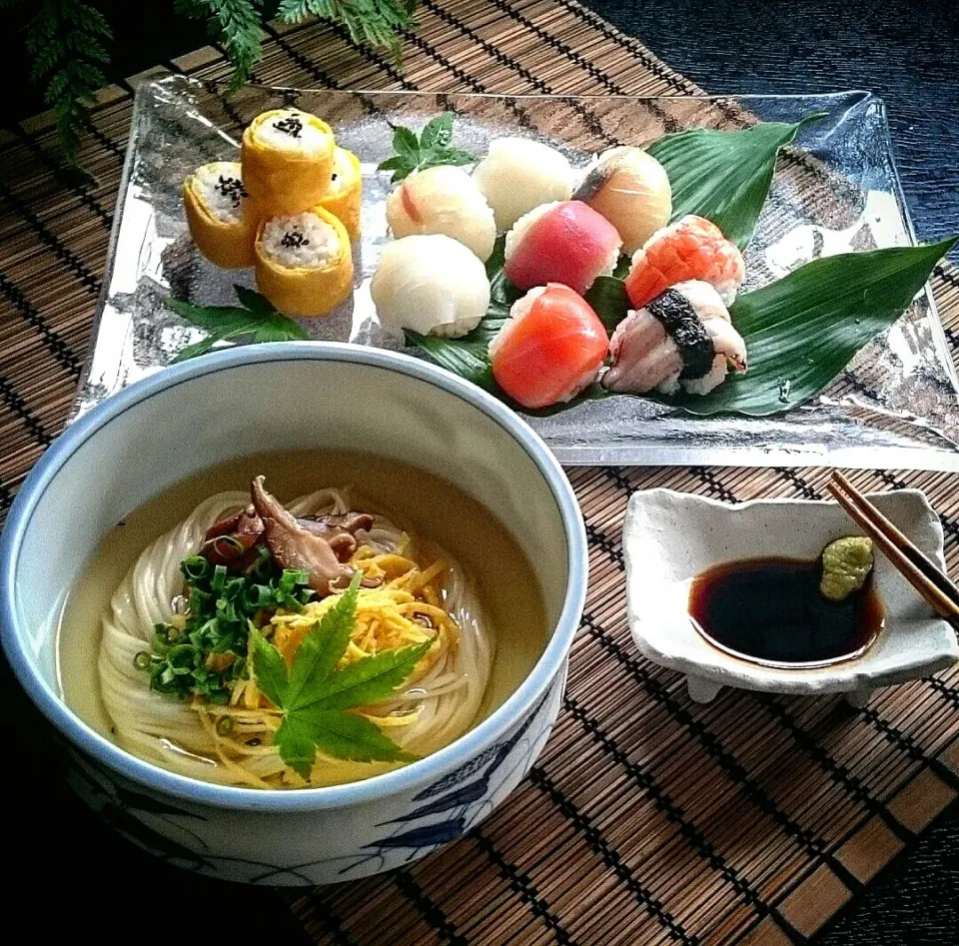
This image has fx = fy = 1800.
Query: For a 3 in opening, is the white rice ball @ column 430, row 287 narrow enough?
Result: Yes.
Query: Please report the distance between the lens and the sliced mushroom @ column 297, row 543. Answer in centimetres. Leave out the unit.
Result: 51.0
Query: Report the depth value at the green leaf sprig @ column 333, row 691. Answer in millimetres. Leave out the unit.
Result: 467
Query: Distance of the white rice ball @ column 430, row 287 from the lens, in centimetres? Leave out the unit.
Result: 65.1
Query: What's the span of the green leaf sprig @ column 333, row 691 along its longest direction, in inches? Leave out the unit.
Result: 2.1
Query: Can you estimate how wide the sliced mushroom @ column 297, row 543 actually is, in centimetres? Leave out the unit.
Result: 1.3
